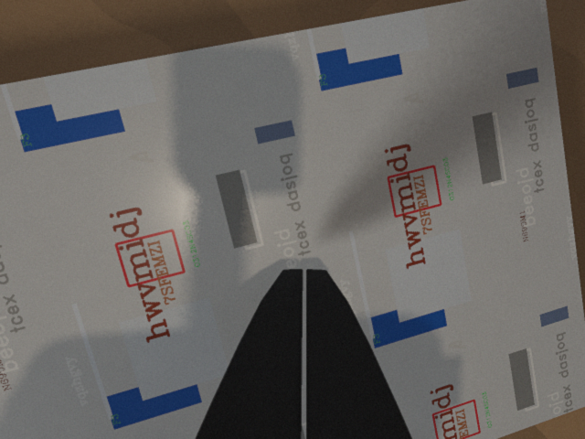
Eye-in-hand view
Question: From where this photo was taken, how far away is pixel <558, 239> (centimetres)? Round it.
Answer: 15

Question: I need to know: is the book at <277, 181> over 20 cm from the camera? True or false?
Answer: false

Question: Tell me if pixel <118, 207> is beyond 8 cm from the camera. True or false?
Answer: true

Question: how far apart the book at <277, 181> and pixel <4, 152>
In centimetres, please. Round it.
Answer: 8

